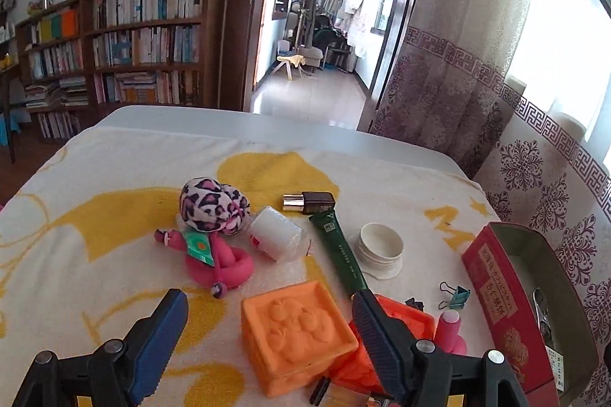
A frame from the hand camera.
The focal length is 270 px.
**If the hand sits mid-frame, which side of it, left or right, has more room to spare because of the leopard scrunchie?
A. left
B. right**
B

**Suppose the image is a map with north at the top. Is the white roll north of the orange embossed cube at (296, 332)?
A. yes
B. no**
A

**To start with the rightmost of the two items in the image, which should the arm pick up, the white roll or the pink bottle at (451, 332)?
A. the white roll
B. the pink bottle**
B

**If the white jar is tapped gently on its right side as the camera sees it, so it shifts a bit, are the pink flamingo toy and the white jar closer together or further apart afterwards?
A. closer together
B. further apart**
A

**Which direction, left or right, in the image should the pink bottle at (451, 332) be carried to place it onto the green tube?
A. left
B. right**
A

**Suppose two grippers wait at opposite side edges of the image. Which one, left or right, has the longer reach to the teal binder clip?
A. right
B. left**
B

